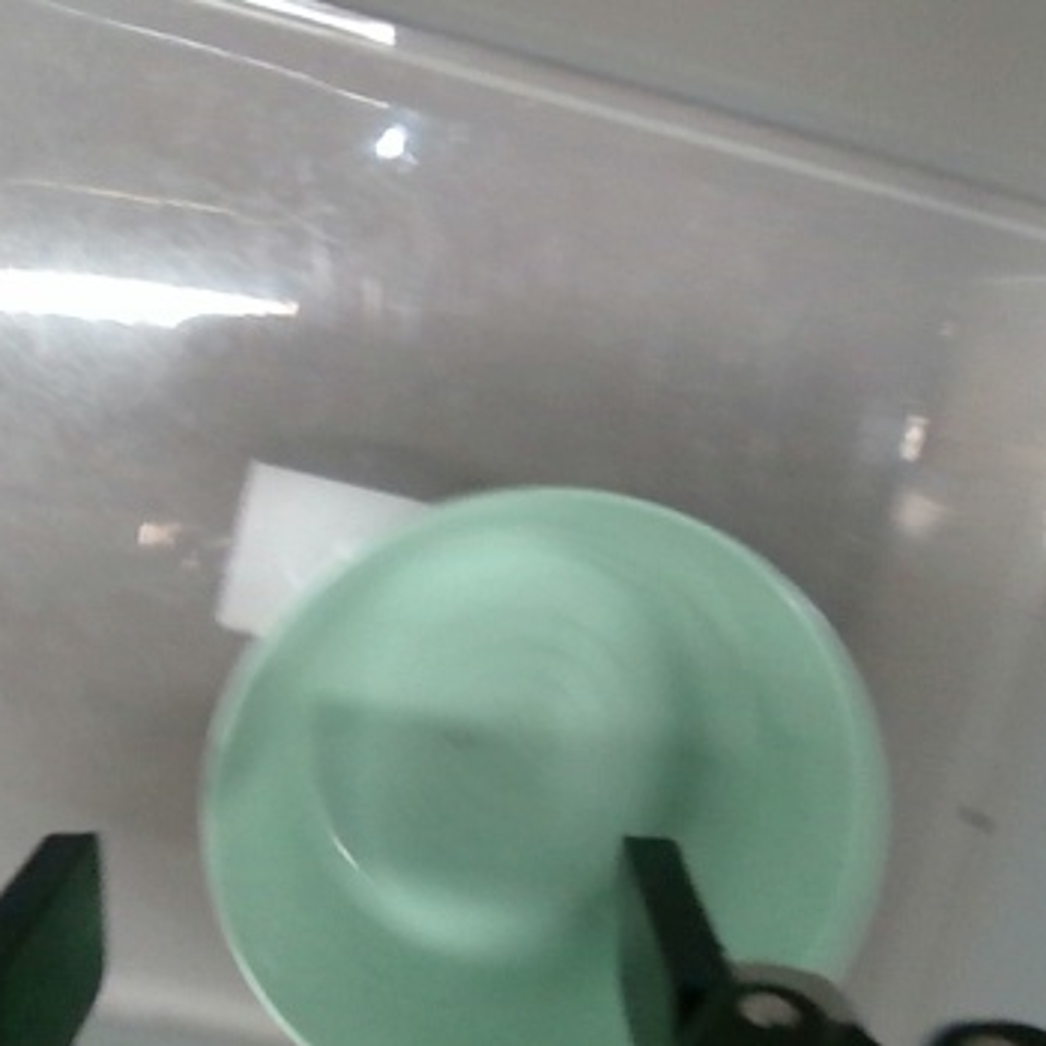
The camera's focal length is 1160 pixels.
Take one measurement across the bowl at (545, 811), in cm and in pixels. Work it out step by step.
Real size ≈ 12.1 cm
Edge pixels: (250, 981), (827, 626)
Size in the image = √((827 − 250)² + (981 − 626)²) = 677 px
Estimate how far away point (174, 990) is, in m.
0.258
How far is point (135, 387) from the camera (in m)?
0.243
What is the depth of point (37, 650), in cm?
24.8
